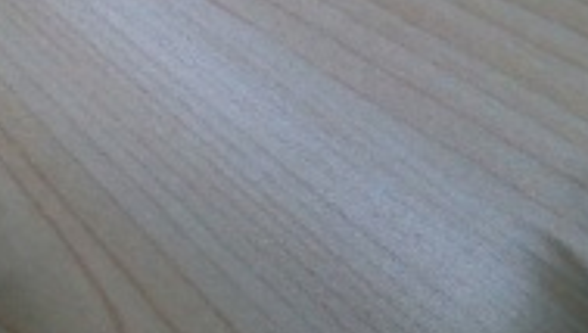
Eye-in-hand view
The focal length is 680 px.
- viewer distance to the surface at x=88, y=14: 11.2 cm.
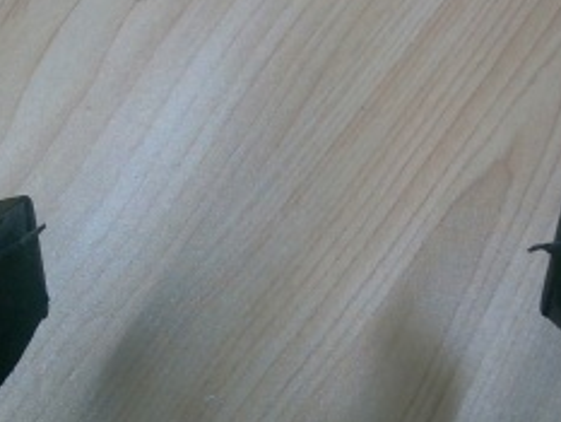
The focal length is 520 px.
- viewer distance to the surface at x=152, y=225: 12.5 cm.
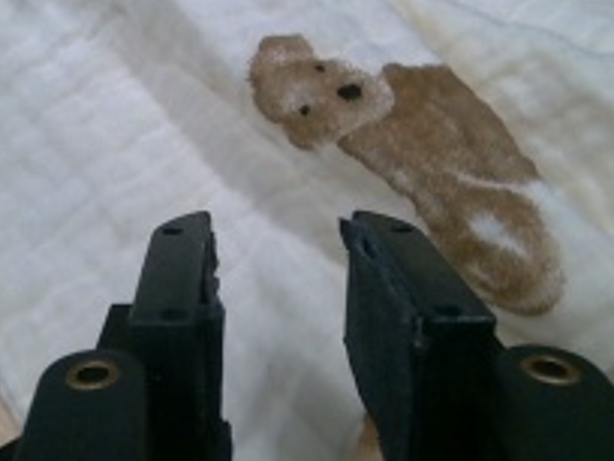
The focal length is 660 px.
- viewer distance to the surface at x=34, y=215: 16.1 cm.
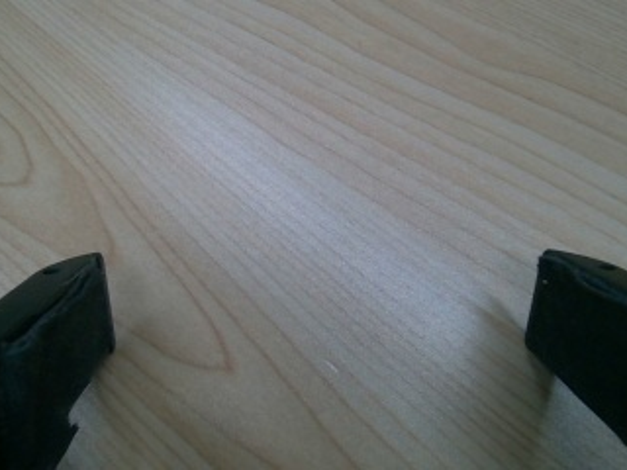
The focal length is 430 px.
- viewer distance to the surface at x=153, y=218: 10.5 cm.
